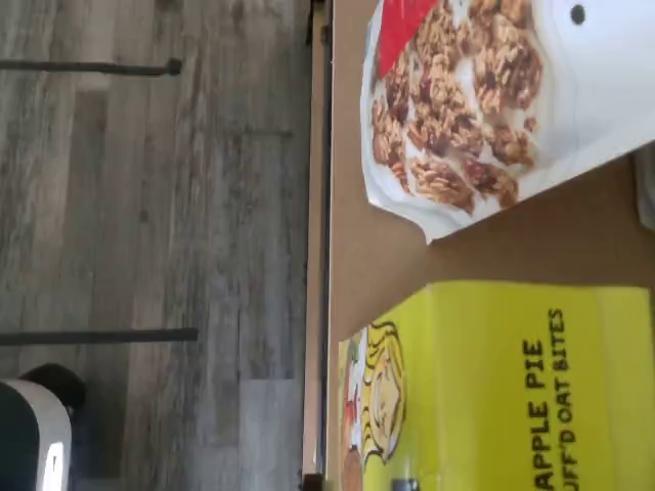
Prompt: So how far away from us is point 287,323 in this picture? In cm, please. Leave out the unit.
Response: 99.7

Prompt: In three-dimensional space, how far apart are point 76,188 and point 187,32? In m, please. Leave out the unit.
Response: 0.341

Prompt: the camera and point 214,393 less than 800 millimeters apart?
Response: Nope.

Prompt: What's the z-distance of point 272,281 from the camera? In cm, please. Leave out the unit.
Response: 101.1

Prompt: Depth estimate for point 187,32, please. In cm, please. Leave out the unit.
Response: 110.5

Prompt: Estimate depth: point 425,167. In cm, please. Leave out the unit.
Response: 23.2

